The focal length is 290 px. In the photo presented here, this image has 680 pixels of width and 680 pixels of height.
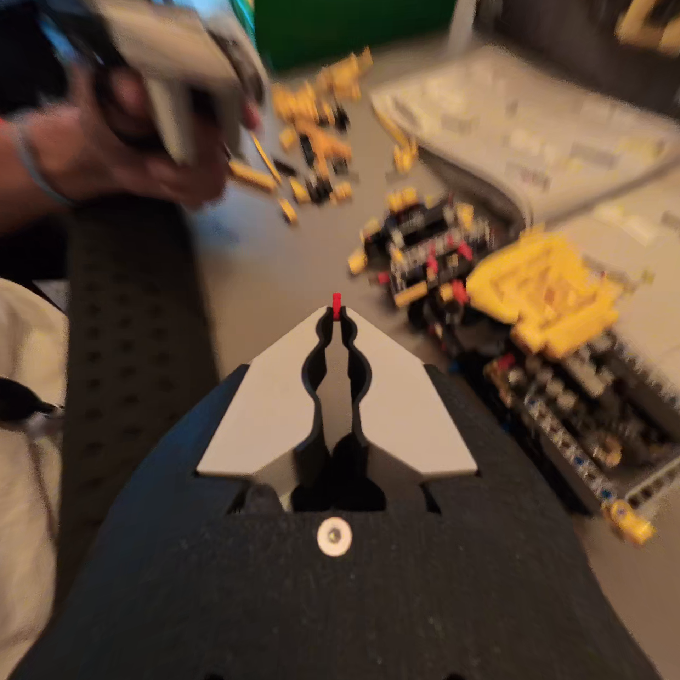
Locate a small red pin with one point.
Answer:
(336, 302)

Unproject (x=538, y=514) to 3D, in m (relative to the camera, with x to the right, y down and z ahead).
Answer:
(0.039, 0.034, 0.056)

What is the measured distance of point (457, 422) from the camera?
7.5 cm

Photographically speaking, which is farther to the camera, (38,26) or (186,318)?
(38,26)

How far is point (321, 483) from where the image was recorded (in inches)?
7.02

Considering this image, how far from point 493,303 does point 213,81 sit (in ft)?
0.539

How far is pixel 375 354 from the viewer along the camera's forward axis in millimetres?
100

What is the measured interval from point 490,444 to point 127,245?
11.74 inches

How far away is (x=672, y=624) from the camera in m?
0.143

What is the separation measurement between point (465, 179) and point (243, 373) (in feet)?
0.921

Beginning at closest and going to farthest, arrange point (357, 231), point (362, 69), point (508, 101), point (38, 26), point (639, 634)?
point (639, 634) < point (357, 231) < point (508, 101) < point (362, 69) < point (38, 26)

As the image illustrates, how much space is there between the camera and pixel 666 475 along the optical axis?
0.138 m

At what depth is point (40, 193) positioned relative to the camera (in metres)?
0.250

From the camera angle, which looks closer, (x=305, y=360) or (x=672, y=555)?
(x=305, y=360)

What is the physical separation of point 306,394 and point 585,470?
0.148m

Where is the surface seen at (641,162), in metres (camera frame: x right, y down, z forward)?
(0.269, -0.158, 0.254)

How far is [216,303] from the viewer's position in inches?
9.42

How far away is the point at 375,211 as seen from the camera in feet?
0.898
